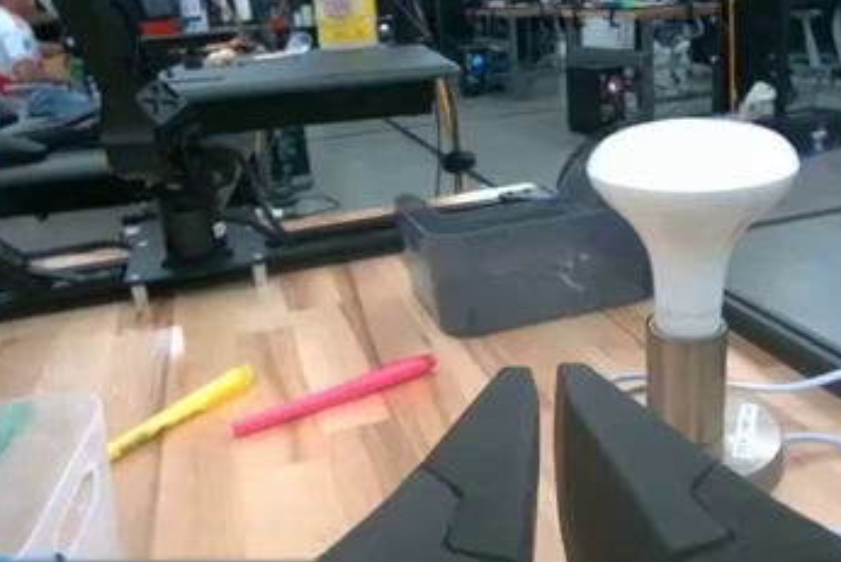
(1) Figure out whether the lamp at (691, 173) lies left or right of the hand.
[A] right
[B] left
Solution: [A]
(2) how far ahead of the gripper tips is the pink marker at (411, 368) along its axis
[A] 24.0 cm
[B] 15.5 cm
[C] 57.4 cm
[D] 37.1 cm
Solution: [D]
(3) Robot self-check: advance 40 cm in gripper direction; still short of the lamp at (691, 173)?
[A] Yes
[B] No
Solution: [B]
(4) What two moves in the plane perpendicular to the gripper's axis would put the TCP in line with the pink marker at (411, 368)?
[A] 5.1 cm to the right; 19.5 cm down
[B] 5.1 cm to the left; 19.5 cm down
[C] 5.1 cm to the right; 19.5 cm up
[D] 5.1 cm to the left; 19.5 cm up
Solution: [B]
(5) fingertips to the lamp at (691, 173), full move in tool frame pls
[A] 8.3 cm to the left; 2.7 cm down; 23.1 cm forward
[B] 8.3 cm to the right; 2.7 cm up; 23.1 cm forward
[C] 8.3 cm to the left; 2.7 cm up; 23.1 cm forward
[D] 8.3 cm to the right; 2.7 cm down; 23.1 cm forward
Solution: [D]
